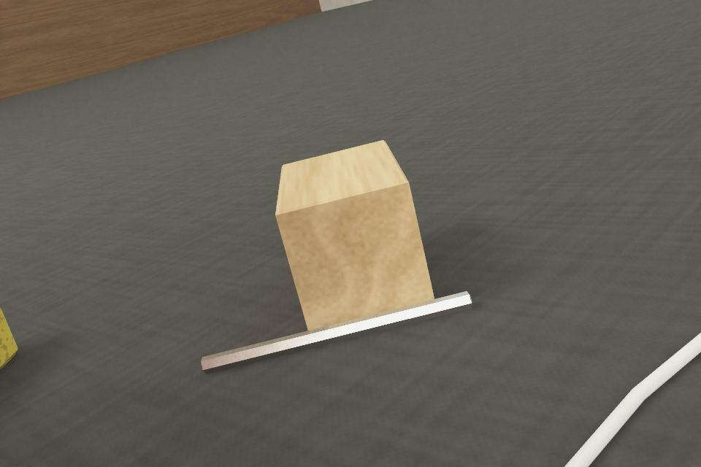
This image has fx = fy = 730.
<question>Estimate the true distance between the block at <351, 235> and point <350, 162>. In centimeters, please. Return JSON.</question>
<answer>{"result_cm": 4.2}</answer>
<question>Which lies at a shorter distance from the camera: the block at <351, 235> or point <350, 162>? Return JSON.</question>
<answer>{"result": "block at <351, 235>"}</answer>
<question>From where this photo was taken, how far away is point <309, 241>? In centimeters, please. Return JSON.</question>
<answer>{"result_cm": 21.3}</answer>
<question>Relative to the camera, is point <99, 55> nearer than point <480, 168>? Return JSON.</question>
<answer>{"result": false}</answer>
